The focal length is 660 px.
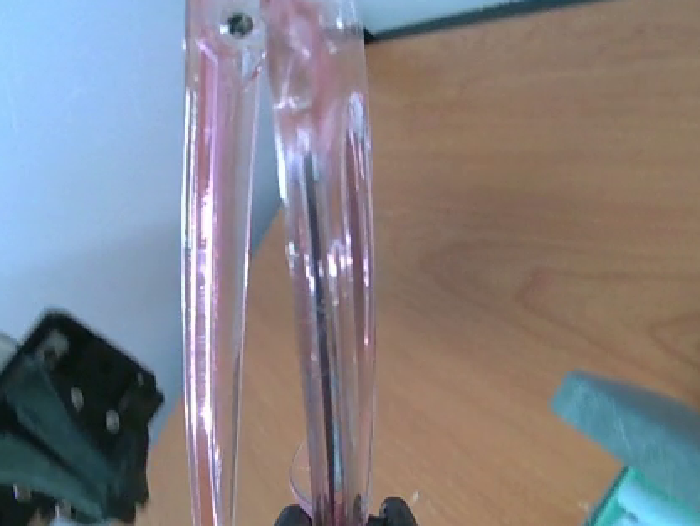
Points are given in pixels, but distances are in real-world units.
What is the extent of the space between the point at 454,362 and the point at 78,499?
243mm

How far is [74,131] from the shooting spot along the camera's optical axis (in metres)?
0.714

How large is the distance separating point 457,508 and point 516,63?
328 millimetres

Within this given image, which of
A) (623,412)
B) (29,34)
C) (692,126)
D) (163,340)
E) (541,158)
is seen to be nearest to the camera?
(623,412)

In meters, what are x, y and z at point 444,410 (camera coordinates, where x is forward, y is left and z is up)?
(0.397, -0.057, -0.090)

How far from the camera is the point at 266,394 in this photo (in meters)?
0.585

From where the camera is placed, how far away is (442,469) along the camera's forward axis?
1.229ft

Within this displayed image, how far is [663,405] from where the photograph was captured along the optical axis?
24.4cm

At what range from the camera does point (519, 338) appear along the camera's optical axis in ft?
1.229

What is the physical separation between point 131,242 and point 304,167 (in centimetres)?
71.3

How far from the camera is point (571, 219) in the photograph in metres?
0.385

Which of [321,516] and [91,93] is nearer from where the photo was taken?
[321,516]

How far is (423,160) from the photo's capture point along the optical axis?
1.798ft

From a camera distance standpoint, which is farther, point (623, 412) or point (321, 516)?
point (623, 412)

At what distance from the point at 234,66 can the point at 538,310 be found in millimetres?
305

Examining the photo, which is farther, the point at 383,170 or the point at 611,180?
the point at 383,170

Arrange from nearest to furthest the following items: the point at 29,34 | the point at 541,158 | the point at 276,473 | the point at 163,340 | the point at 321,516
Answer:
1. the point at 321,516
2. the point at 541,158
3. the point at 276,473
4. the point at 29,34
5. the point at 163,340

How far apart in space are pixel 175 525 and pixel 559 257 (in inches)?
17.77

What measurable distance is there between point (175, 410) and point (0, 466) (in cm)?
51.2

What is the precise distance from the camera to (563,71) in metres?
0.454

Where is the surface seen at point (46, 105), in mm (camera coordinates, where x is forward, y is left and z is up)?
(698, 324, 168)

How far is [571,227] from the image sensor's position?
1.253 feet

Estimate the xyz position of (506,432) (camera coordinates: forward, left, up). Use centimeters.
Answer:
(35.2, -8.4, -9.1)
